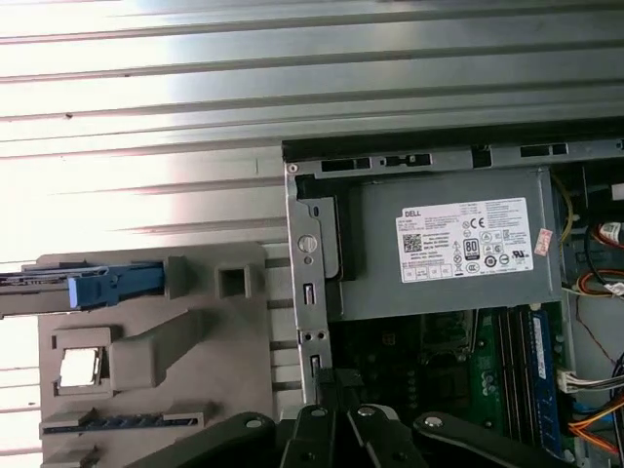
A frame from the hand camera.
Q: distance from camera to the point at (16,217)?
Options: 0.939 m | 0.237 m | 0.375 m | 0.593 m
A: 0.375 m
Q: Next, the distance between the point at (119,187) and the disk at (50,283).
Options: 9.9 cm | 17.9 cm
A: 17.9 cm
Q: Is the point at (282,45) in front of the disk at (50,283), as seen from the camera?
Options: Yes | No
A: No
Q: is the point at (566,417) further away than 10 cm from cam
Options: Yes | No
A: Yes
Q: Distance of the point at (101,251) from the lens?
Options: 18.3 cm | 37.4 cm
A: 37.4 cm
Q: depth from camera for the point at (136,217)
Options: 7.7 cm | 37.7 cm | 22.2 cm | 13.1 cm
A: 37.7 cm
